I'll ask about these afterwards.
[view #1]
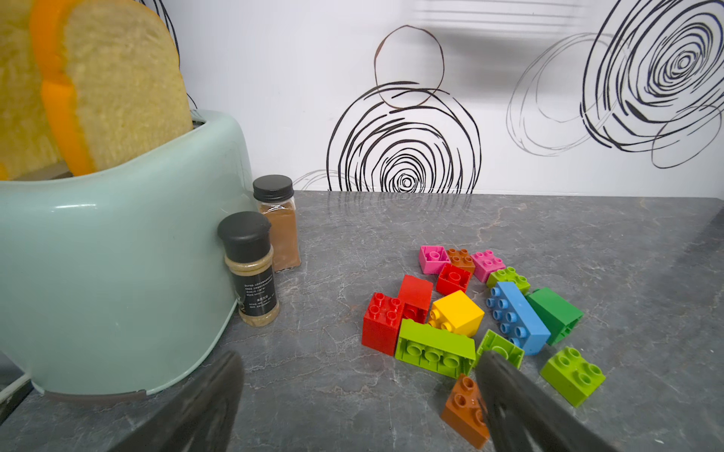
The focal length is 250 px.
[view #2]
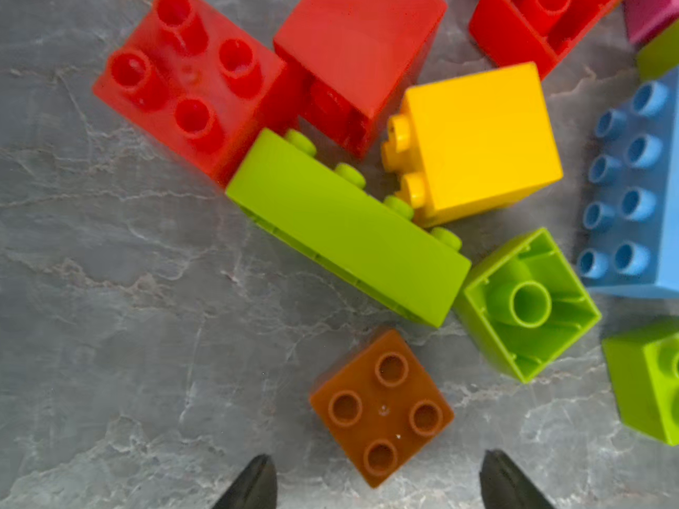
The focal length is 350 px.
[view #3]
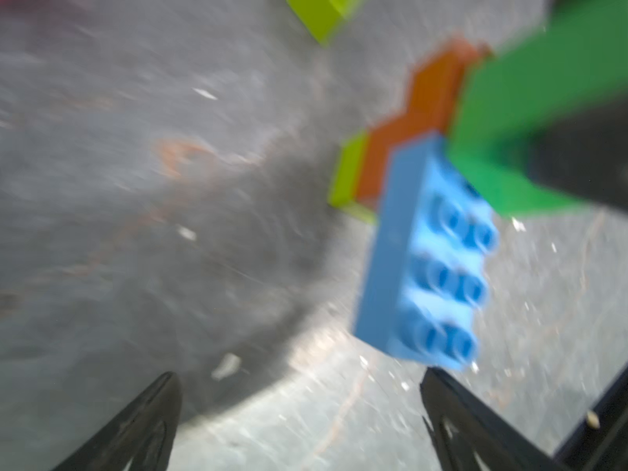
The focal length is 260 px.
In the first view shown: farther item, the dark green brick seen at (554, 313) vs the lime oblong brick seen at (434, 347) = The dark green brick
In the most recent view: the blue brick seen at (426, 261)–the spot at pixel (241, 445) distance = 11 cm
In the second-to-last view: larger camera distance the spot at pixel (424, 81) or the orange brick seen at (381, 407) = The spot at pixel (424, 81)
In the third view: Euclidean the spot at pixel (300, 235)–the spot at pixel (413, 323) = 6 cm
